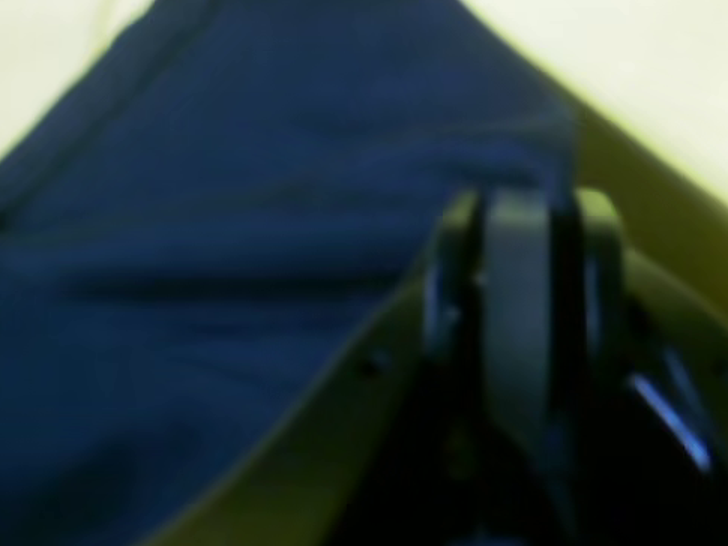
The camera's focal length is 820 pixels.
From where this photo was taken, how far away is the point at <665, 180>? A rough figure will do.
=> 19 cm
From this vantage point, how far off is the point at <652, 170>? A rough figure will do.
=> 20 cm
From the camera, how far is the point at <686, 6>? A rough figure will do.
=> 21 cm
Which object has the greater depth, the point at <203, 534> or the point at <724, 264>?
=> the point at <724, 264>
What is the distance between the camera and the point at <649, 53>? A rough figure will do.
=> 21 cm
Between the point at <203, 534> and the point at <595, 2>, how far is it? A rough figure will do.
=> 19 cm
